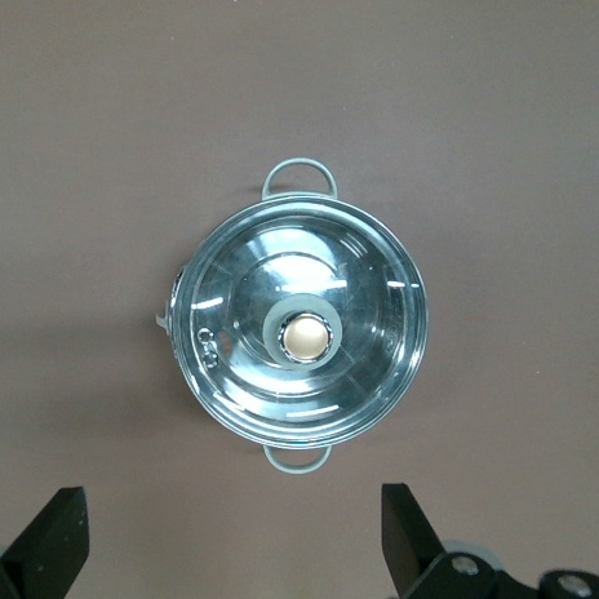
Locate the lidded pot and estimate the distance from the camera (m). (297, 333), 0.419 metres
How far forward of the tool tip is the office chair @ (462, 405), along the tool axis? There isn't an office chair in this view.
